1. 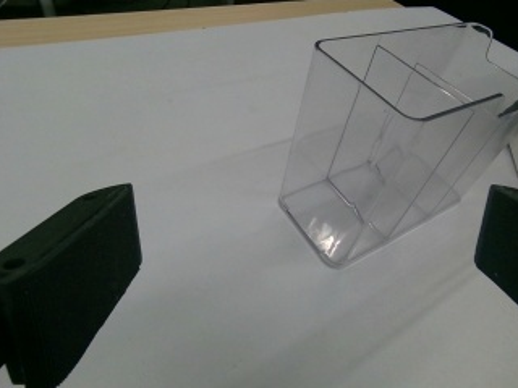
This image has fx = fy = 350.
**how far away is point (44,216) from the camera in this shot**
I'd say 7.7 in.

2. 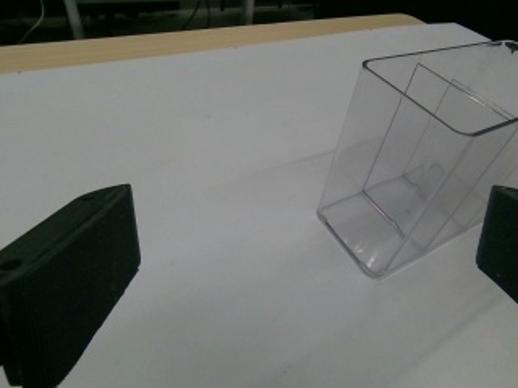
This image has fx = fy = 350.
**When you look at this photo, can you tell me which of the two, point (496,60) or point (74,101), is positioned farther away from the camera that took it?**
Point (74,101) is farther.

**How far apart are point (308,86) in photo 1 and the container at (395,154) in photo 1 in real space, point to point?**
It's about 2.1 in.

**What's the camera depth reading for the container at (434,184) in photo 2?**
That's 5.6 in.

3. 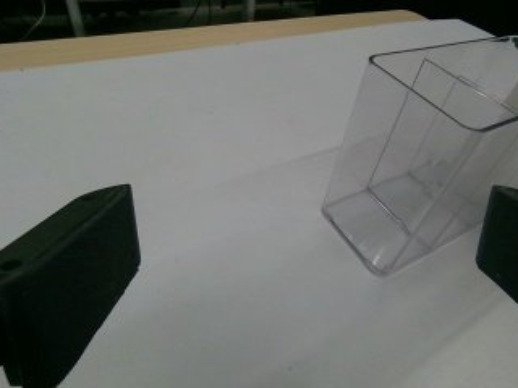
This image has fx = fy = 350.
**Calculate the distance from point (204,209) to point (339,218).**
~3.2 in

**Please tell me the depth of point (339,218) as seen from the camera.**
Its depth is about 8.3 in.

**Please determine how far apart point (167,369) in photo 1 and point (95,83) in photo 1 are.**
Just about 8.8 in.

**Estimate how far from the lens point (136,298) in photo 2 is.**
Depth: 7.0 in.

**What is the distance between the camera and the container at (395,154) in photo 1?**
Close to 5.2 in.

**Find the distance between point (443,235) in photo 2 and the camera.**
Depth: 7.9 in.

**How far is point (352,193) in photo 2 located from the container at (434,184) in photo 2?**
That's roughly 2.0 in.

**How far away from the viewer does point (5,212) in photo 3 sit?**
Its depth is about 8.0 in.

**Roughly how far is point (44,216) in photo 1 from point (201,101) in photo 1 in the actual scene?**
About 5.5 in.

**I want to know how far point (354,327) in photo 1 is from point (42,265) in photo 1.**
Roughly 5.9 in in a straight line.

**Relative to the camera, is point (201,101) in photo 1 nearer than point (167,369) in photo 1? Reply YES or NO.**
NO

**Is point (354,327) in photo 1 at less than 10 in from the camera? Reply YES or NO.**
YES

